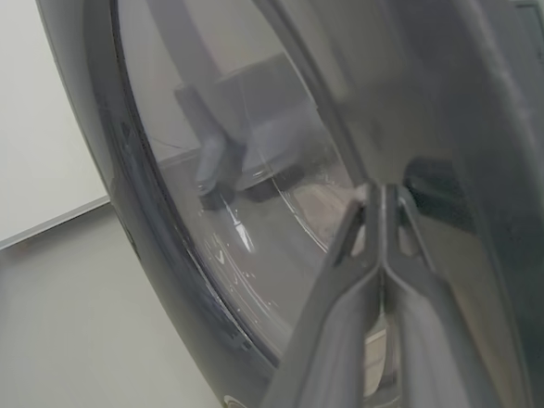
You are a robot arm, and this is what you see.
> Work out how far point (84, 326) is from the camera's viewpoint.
approx. 890 millimeters
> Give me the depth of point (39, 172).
approx. 928 millimeters
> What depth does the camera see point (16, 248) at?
approx. 1081 millimeters
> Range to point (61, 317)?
approx. 930 millimeters
